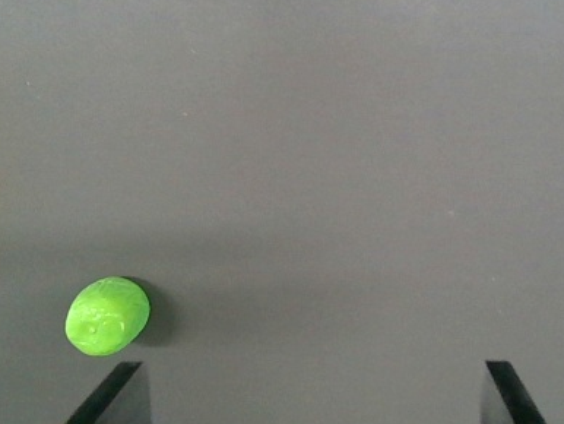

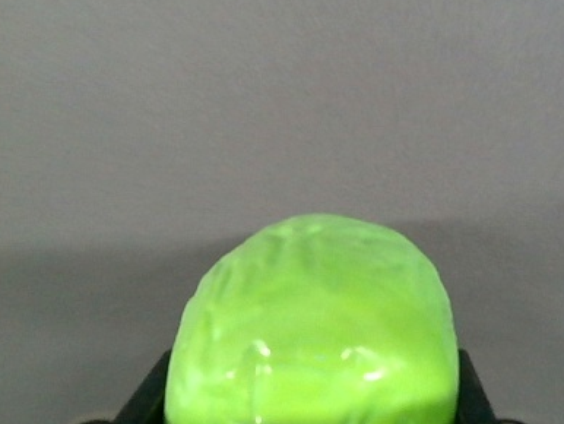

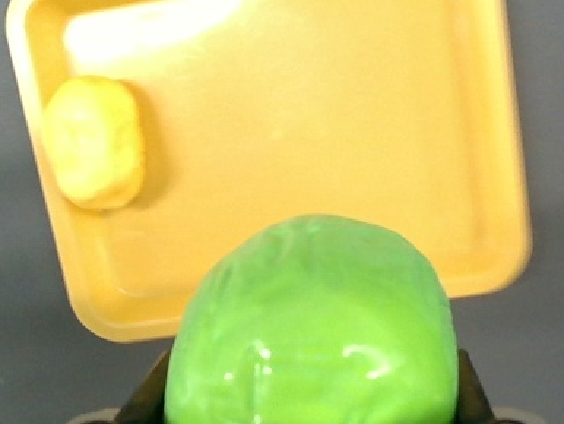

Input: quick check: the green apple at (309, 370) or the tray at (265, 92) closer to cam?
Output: The green apple is closer to the camera.
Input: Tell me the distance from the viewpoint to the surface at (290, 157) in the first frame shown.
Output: I'd estimate 58 centimetres.
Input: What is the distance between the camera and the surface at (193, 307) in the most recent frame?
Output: I'd estimate 14 centimetres.
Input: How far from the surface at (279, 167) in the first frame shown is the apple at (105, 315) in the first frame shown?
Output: Around 23 centimetres, point to point.
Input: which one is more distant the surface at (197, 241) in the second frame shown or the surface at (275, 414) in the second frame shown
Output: That would be the surface at (197, 241) in the second frame shown.
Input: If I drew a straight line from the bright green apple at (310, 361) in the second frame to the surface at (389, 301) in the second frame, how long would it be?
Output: That's roughly 2 centimetres.
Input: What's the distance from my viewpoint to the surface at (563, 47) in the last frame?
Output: 37 centimetres, roughly.
